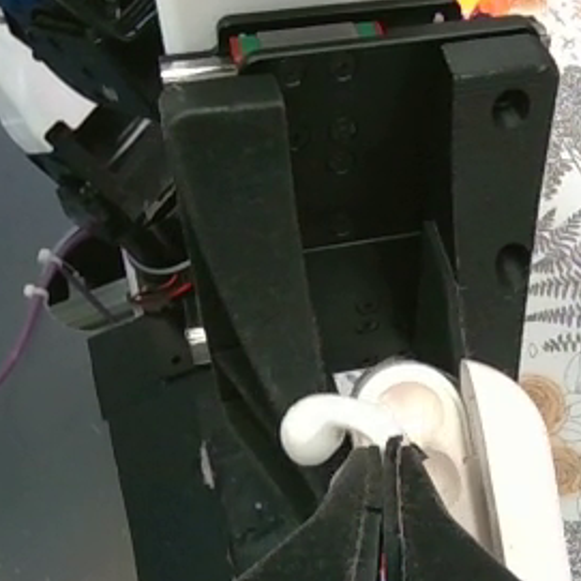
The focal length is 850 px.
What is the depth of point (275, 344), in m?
0.169
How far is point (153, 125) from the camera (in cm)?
45.7
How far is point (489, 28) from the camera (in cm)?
16.4
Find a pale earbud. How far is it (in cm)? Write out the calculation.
Location: (318, 423)
Edges: (281, 440), (386, 410)
Apparent span = √((386 − 281)² + (440 − 410)²) = 109 px
Actual span ≈ 2.2 cm
Distance = focal length × actual span ÷ apparent span = 850 × 2.2 ÷ 109 = 17.2 cm
